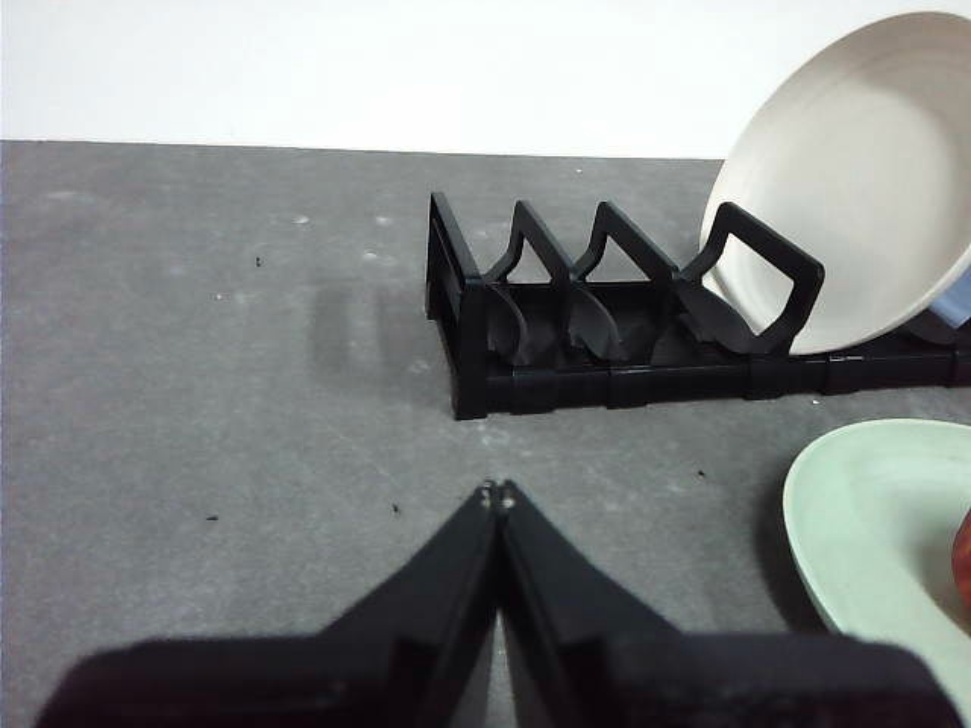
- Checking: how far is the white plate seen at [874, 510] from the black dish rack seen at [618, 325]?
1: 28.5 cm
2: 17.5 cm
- 2
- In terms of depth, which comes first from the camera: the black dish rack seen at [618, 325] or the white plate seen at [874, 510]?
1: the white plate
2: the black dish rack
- 1
